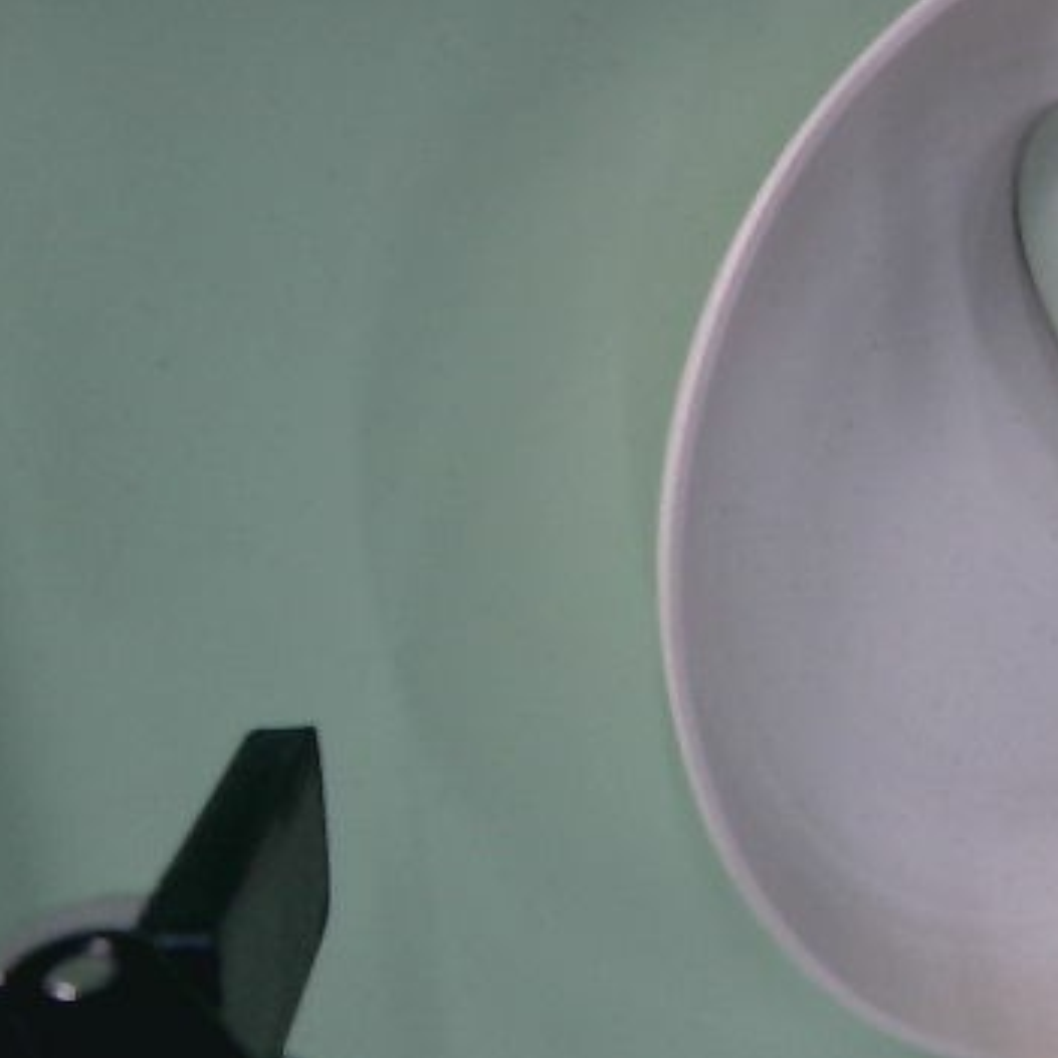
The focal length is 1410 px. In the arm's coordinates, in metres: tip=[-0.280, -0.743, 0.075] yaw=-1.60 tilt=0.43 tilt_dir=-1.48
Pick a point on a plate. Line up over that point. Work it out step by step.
Plate: pixel (902, 670)
Going straight down, the gripper lands at: (533, 608)
Error right in the picture ≈ 0.069 m
Error up in the picture ≈ -0.019 m
Picture right, in the arm's axes = (cos(yaw), sin(yaw)) = (cos(-1.60), sin(-1.60)) = (-0.029, -1.000)
Picture up, in the arm's axes = (-sin(yaw), cos(yaw)) = (1.000, -0.029)
Move = error right × picture right + error up × picture up = 0.069 × (-0.029, -1.000) + (-0.019) × (1.000, -0.029) = (-0.021, -0.068) m
Target = tip + move = (-0.280, -0.743) + (-0.021, -0.068) = (-0.301, -0.811) m
Distance to move = √((-0.021)² + (-0.068)²) = 0.071 m
Lined up already (within 0.02 m)? 0.071 ≥ 0.02, so no
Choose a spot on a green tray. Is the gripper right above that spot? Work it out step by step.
Green tray: pixel (227, 125)
Going straight down, the gripper lands at: (533, 608)
Error right in the picture ≈ -0.042 m
Error up in the picture ≈ 0.074 m
Picture right, in the arm's axes = (cos(yaw), sin(yaw)) = (cos(-1.60), sin(-1.60)) = (-0.029, -1.000)
Picture up, in the arm's axes = (-sin(yaw), cos(yaw)) = (1.000, -0.029)
Move = error right × picture right + error up × picture up = -0.042 × (-0.029, -1.000) + 0.074 × (1.000, -0.029) = (0.075, 0.040) m
Target = tip + move = (-0.280, -0.743) + (0.075, 0.040) = (-0.205, -0.703) m
Distance to move = √(0.075² + 0.040²) = 0.085 m
Lined up (within 0.02 m)? 0.085 ≥ 0.02, so no
